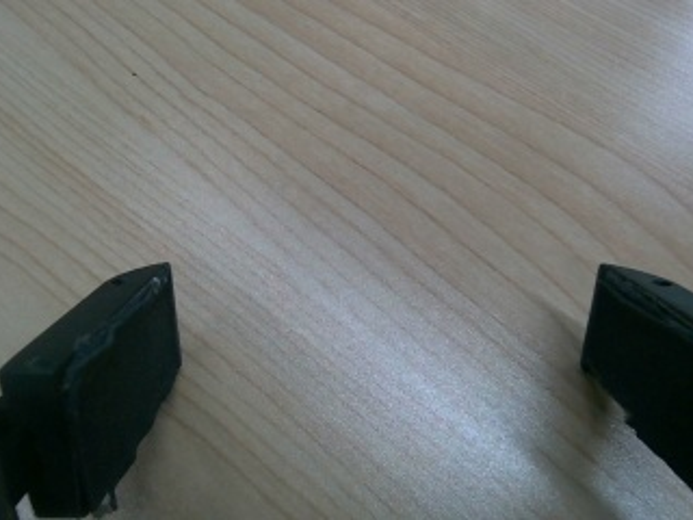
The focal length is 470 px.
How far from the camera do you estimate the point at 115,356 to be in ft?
0.213

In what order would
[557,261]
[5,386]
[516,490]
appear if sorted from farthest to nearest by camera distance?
[557,261] → [516,490] → [5,386]

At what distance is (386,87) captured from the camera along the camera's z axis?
5.44 inches

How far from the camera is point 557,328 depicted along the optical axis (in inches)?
4.11

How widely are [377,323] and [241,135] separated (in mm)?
65

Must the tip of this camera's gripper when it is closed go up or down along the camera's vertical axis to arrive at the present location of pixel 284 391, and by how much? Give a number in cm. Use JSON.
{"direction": "down", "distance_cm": 2.1}

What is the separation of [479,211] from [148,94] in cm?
10.0

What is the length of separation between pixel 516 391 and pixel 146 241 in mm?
91

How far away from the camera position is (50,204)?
0.119m

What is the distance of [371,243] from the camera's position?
0.374 ft

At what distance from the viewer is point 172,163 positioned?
0.125 m

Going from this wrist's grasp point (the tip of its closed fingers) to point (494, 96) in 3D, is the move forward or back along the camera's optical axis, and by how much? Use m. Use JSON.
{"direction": "forward", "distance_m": 0.024}

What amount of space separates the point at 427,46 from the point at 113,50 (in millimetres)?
98

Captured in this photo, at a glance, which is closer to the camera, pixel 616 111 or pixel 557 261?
pixel 557 261

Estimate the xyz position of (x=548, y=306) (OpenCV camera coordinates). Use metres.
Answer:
(0.046, 0.011, 0.107)

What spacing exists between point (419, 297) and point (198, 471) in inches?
2.29

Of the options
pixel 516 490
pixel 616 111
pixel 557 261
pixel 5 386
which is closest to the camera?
pixel 5 386

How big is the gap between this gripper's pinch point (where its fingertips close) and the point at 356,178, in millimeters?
30

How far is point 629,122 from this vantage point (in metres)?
0.132

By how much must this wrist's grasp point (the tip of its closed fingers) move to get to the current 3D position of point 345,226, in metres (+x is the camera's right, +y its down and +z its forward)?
(-0.007, -0.015, 0.003)

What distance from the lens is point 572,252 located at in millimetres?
113

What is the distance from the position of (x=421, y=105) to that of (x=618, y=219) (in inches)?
2.37

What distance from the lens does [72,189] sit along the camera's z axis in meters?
0.121

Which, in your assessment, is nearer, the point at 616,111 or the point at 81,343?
the point at 81,343

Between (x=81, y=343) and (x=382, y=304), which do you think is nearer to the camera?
(x=81, y=343)

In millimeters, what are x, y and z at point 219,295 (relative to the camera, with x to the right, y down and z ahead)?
(-29, 8, 107)

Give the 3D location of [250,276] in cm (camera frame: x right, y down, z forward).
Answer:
(-2.2, 0.4, 11.0)
